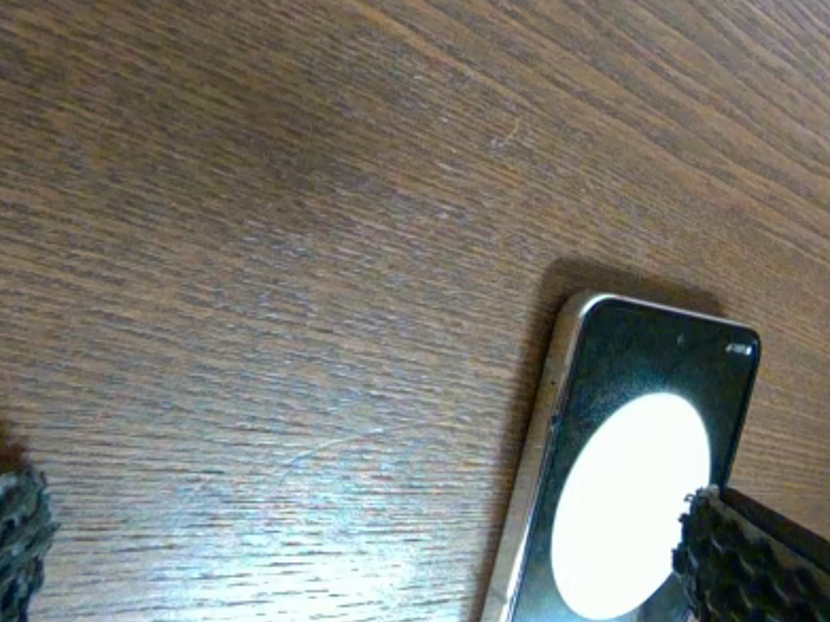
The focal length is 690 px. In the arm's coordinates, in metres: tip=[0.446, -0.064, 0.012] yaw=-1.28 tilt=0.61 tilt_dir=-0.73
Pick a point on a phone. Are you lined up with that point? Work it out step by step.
Phone: at (625, 487)
Where the gripper would land if lowered vertically: (285, 446)
Offset right in the image ≈ 0.082 m
Offset up in the image ≈ -0.026 m
Image right, in the arm's axes = (cos(yaw), sin(yaw)) = (cos(-1.28), sin(-1.28)) = (0.287, -0.958)
Image up, in the arm's axes = (-sin(yaw), cos(yaw)) = (0.958, 0.287)
Move = offset right × image right + offset up × image up = 0.082 × (0.287, -0.958) + (-0.026) × (0.958, 0.287) = (-0.001, -0.086) m
Goal = tip + move = (0.446, -0.064) + (-0.001, -0.086) = (0.445, -0.150) m
Length of the move = √((-0.001)² + (-0.086)²) = 0.086 m
Lined up (within 0.02 m)? 0.086 ≥ 0.02, so no
